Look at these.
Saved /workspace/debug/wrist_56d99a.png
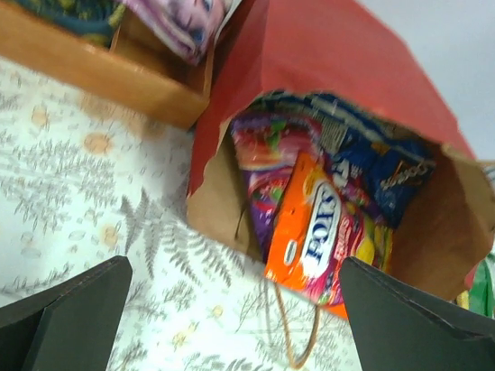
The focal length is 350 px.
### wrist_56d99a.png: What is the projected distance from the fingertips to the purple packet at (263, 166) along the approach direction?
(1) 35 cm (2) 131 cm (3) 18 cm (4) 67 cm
3

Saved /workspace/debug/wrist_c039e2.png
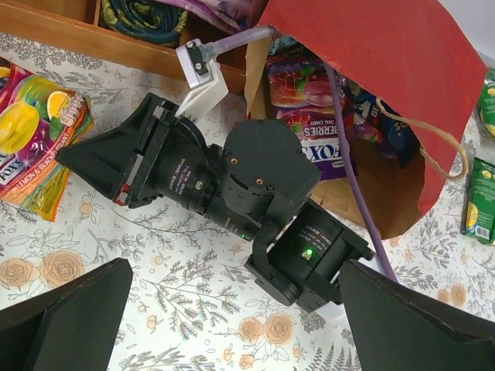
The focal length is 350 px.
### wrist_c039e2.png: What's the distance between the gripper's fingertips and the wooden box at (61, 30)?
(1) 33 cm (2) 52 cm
1

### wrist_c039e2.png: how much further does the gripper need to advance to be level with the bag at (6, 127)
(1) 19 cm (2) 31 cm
1

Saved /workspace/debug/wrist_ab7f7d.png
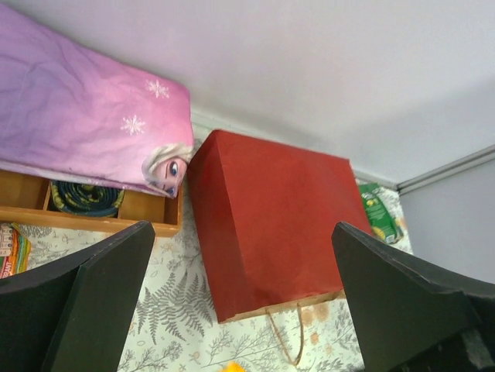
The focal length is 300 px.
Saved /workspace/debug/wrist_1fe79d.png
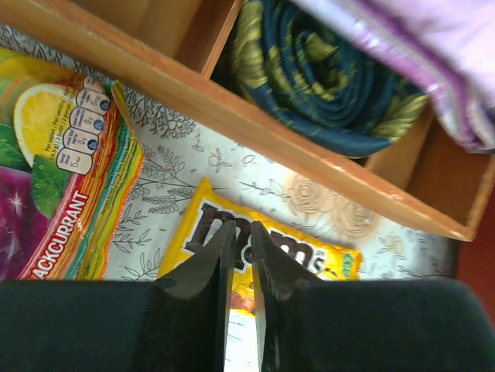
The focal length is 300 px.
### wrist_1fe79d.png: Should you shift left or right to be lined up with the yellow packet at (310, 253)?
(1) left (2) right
2

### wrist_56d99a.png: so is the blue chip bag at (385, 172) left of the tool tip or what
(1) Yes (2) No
2

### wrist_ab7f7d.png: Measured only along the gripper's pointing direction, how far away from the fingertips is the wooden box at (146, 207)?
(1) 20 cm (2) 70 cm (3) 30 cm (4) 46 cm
1

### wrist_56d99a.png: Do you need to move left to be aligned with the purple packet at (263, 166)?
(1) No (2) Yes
1

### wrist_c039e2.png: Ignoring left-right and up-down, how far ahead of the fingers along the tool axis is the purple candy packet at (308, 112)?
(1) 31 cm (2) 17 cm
1

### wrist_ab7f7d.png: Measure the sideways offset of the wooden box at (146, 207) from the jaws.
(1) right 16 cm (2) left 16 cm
2

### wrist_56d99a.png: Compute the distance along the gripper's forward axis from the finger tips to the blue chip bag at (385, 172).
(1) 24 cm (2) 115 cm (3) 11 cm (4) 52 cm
1

